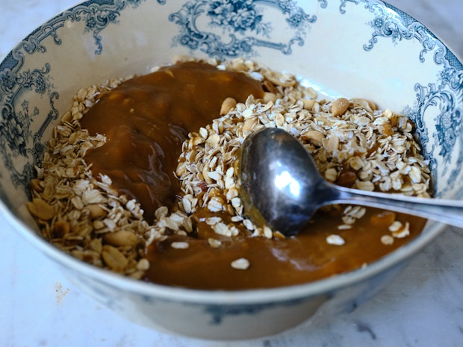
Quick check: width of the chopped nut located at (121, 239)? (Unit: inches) The chopped nut located at (121, 239): about 0.3 inches.
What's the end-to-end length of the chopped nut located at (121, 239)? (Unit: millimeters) That's around 16 millimeters.
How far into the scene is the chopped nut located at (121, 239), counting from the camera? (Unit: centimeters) Somewhere near 34.0 centimeters.
